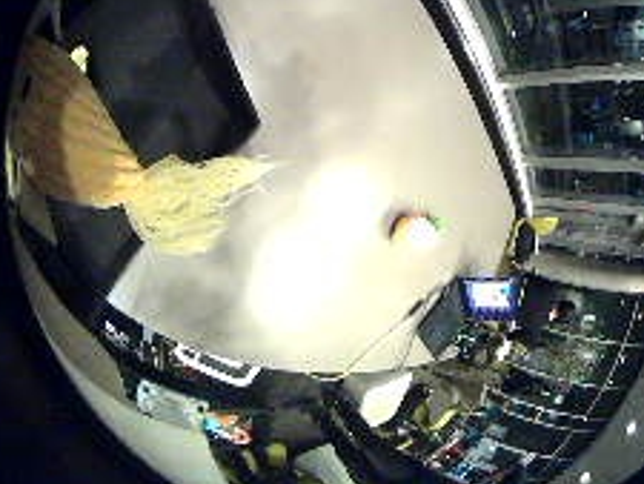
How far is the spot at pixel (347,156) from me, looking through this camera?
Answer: 38.6 centimetres.
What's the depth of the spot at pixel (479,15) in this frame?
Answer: 72.9 centimetres.
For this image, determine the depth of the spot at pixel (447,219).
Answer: 60.2 centimetres.
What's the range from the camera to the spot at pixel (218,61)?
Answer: 17.8 centimetres.
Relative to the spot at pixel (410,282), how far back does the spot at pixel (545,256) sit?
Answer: 258.7 centimetres.
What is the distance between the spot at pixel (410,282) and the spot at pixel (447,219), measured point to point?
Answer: 23.0 centimetres.
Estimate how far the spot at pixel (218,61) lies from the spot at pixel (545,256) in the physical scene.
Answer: 571.7 centimetres.
